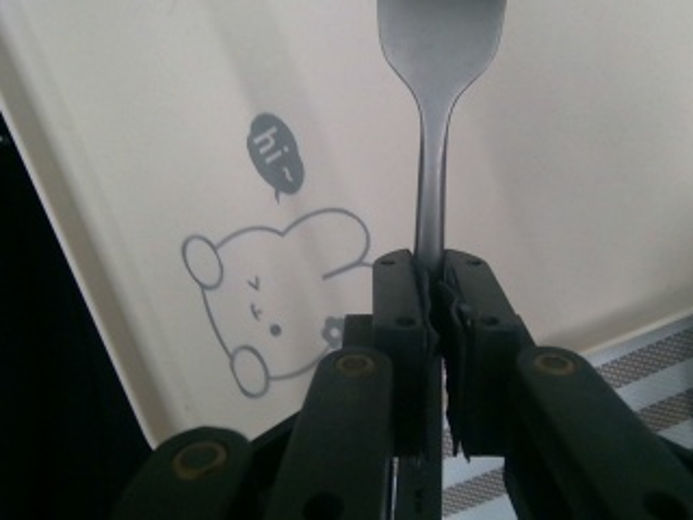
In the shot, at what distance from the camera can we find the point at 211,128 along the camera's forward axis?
188 millimetres

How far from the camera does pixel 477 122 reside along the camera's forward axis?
17.7 cm

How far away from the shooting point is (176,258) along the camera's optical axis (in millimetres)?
193

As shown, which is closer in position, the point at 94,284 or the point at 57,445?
the point at 94,284

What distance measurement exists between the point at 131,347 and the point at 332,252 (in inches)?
3.49

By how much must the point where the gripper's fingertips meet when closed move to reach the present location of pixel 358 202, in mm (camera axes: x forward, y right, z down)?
(72, -14, -29)

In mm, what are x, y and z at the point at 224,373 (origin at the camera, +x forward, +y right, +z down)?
(193, -48, 46)

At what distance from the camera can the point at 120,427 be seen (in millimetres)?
205

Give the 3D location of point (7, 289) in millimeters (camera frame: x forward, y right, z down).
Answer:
(206, -139, 12)

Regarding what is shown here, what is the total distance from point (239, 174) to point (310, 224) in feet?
0.111

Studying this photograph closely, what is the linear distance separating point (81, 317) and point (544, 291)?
0.619 ft

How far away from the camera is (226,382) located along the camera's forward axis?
0.194 metres

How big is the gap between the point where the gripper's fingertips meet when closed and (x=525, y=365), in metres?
0.045

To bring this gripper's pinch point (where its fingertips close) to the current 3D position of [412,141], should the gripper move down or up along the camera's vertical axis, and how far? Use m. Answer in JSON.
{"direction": "up", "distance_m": 0.052}

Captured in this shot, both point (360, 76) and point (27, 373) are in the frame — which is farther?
point (27, 373)

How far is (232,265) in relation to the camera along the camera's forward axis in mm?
190

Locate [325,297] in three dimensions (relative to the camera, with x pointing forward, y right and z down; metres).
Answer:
(0.187, -0.008, 0.015)

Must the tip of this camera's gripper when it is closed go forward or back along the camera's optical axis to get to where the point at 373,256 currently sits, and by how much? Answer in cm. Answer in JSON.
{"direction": "forward", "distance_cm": 7.3}

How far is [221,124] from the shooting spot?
0.614 feet

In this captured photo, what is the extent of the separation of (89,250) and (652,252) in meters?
0.219

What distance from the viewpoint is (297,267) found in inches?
7.39

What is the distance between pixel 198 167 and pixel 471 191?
107mm

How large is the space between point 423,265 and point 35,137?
0.169 metres

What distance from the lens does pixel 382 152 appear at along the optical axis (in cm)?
18.1

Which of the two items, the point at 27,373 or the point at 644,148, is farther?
the point at 27,373
